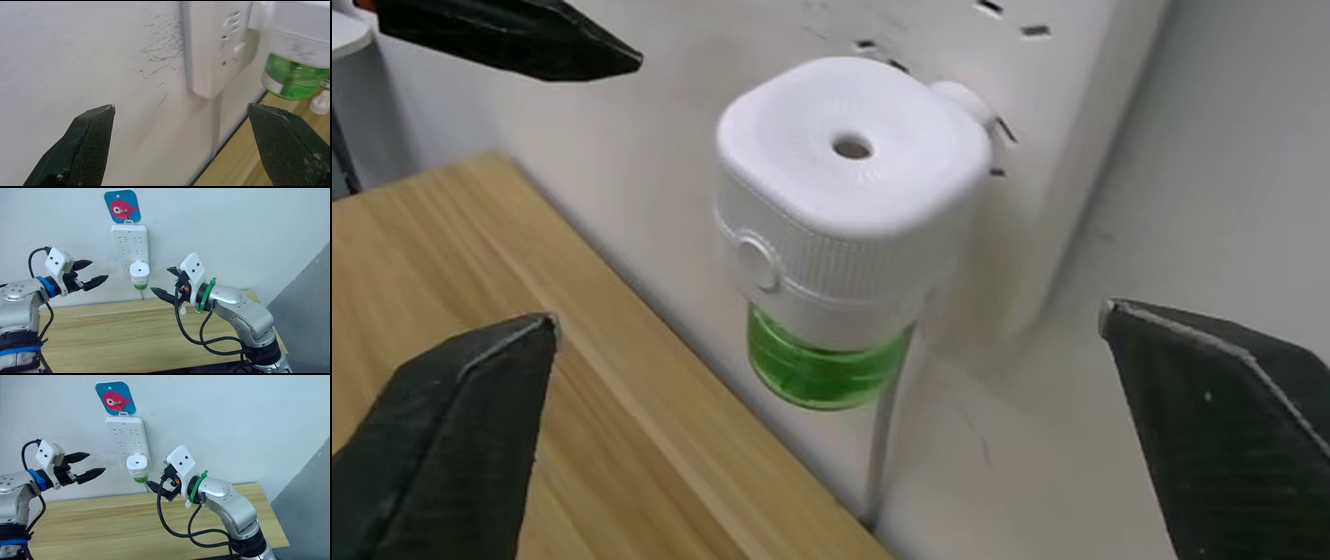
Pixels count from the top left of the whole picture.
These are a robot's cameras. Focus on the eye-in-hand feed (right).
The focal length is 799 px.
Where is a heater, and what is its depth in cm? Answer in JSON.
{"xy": [849, 186], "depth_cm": 16.5}
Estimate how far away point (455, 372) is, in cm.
7.7
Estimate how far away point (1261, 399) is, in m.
0.07
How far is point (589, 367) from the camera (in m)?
0.49
